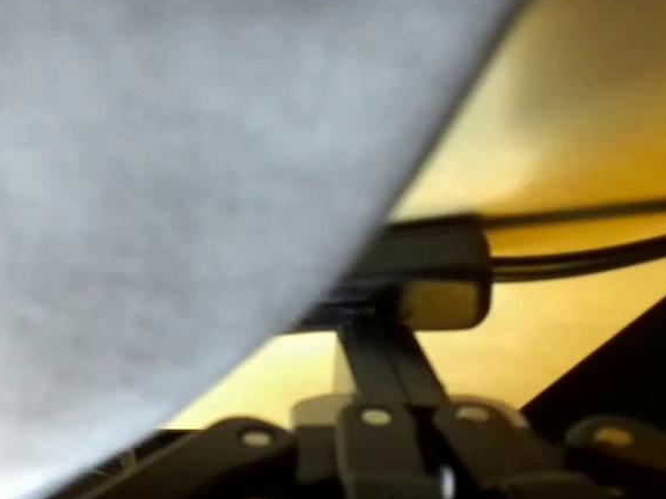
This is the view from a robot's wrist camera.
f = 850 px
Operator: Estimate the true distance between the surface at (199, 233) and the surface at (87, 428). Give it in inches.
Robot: 0.9
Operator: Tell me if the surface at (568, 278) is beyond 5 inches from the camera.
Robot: yes
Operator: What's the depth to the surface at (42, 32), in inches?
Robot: 1.8
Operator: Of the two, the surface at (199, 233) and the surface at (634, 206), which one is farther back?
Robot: surface at (634, 206)
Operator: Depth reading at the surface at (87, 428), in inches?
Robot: 2.8
